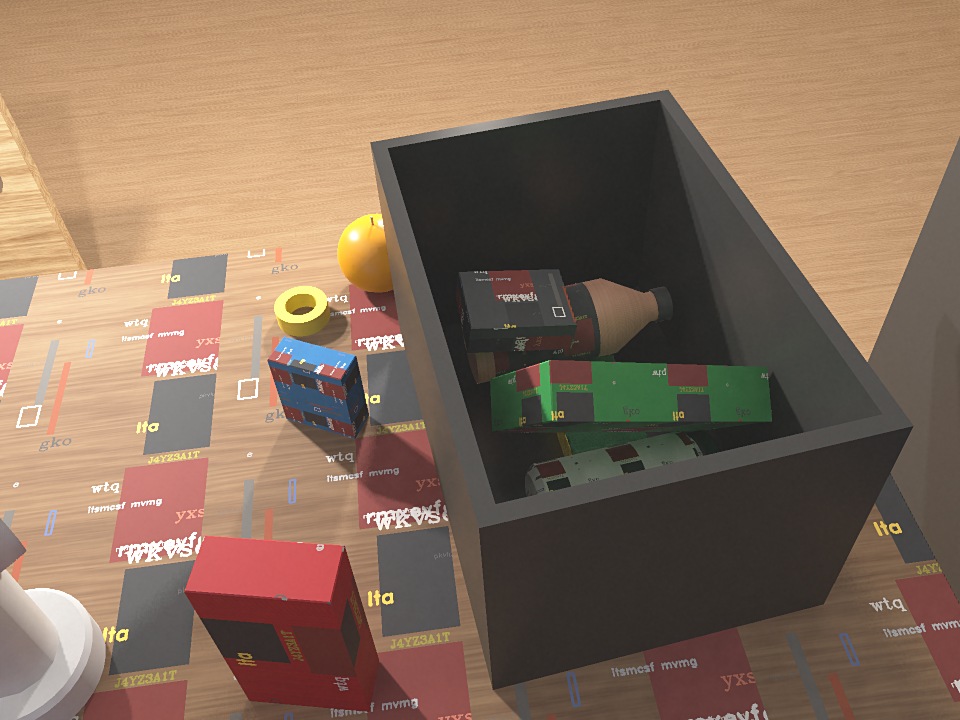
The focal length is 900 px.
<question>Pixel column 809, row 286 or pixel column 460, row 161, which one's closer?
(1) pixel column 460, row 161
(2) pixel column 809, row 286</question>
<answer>2</answer>
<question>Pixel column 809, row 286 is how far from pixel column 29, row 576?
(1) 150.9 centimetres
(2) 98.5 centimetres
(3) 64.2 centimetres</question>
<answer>3</answer>
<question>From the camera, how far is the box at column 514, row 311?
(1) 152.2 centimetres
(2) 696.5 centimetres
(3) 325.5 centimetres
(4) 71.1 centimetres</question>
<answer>4</answer>
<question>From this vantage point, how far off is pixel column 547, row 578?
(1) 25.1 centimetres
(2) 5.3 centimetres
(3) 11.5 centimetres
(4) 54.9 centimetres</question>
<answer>4</answer>
